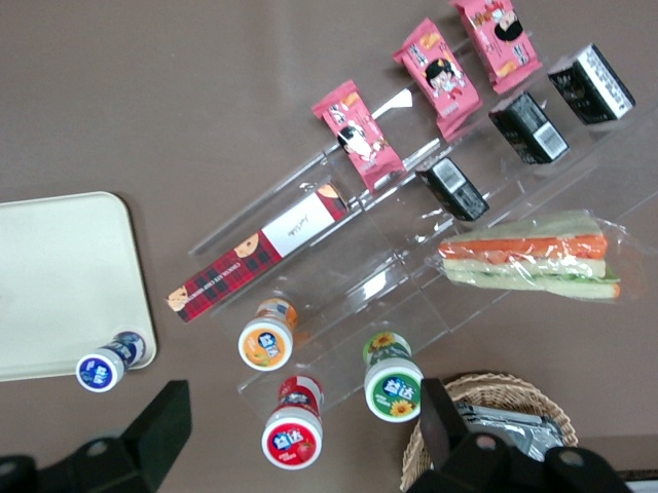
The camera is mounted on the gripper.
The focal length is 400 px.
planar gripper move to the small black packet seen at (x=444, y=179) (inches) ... right: 5, up: 4
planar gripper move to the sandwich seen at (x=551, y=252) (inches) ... right: 7, up: 1
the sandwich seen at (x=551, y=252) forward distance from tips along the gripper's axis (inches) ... 7
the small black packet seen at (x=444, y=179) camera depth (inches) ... 16
